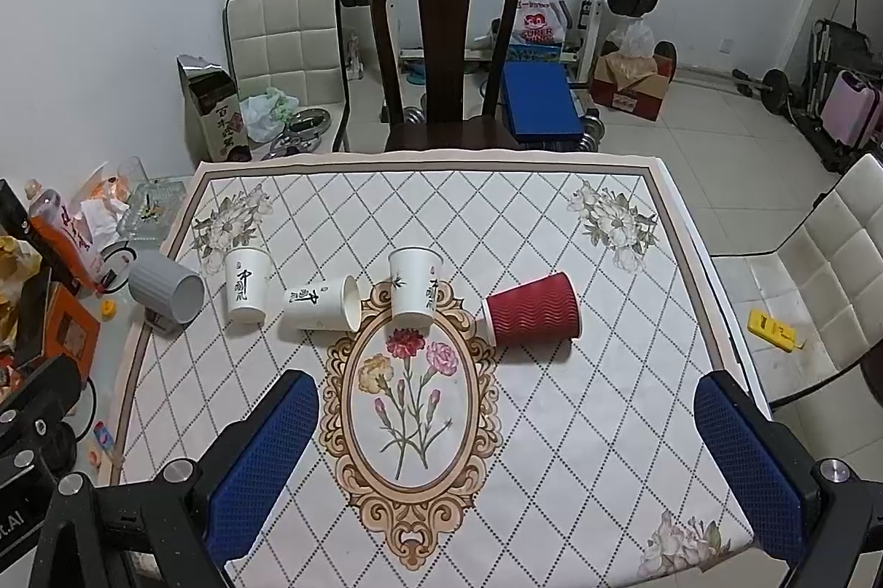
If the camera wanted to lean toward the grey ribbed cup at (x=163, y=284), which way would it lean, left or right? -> left
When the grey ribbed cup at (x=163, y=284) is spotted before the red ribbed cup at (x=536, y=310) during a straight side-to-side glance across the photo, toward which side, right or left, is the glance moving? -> right
